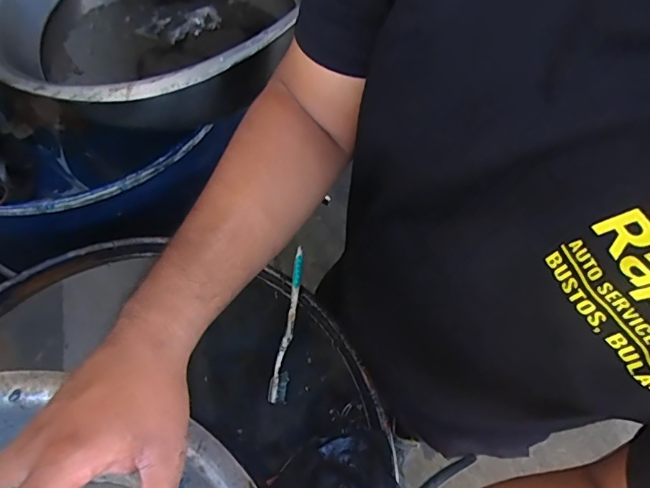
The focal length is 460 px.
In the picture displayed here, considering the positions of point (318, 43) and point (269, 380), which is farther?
point (269, 380)

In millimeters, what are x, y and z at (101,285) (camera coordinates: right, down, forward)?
(-286, 53, 590)

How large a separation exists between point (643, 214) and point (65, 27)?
2.846 feet

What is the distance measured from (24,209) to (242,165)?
402 millimetres

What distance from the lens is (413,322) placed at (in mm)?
402

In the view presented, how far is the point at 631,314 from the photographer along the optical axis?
202 mm

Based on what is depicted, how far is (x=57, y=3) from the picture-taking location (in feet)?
2.43

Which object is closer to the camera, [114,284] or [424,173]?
[424,173]

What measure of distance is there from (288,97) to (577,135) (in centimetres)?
24.0

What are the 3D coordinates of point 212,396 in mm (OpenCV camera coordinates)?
(-127, 172, 517)

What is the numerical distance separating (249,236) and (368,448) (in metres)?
0.29

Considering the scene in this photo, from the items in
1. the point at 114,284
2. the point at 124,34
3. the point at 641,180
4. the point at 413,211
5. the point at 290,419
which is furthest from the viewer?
the point at 124,34

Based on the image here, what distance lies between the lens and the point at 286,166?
0.35 meters

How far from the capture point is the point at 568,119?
7.89 inches

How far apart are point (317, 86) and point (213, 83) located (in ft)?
0.66

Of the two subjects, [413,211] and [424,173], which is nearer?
[424,173]

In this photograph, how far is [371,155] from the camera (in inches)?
13.59

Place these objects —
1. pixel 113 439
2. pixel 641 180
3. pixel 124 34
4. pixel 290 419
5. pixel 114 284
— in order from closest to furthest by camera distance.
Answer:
pixel 641 180
pixel 113 439
pixel 290 419
pixel 114 284
pixel 124 34

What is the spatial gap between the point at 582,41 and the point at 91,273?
1.919 ft

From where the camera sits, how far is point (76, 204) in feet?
1.98

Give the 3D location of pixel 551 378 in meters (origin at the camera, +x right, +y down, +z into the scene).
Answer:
(0.134, 0.080, 0.272)

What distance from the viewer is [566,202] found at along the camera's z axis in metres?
0.21

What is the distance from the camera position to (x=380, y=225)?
0.38 m
